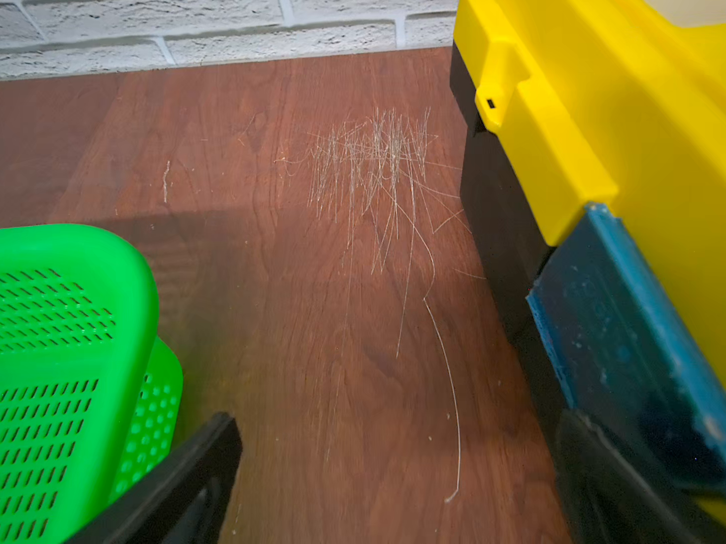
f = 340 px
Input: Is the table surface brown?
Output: Yes, the surface is a reddish-brown wood grain.
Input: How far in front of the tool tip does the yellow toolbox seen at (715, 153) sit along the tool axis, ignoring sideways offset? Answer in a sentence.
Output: The fingertips would draw even with the yellow toolbox seen at (715, 153) after a forward move of 1.3 cm.
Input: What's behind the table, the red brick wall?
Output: The brick wall behind the table is white, not red.
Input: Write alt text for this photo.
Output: A wooden surface with thin, pale bristle-like strands lies between a green basket and a yellow container, with a white brick wall behind.
